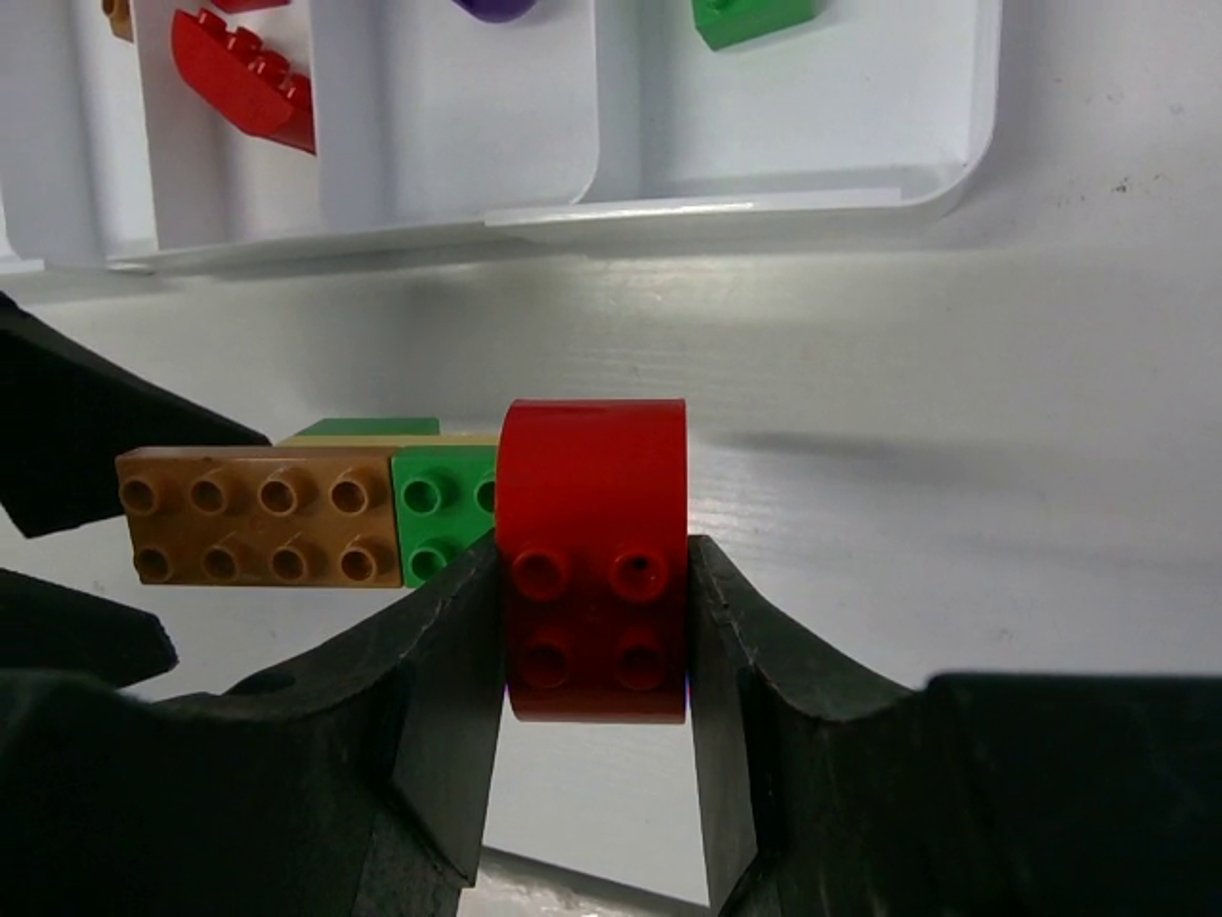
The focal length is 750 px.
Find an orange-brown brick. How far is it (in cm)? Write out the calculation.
Location: (218, 516)
Opposite edges: (128, 516), (392, 516)
Size in the image = 392 - 128 = 264 px
Real size ≈ 6.0 cm
Depth = focal length × real size / size in the image = 750 × 6.0 / 264 = 17.0 cm
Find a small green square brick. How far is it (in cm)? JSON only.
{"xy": [443, 482], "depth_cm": 16.0}
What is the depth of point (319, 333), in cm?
30.2
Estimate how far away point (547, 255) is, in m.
0.26
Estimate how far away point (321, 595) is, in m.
0.32
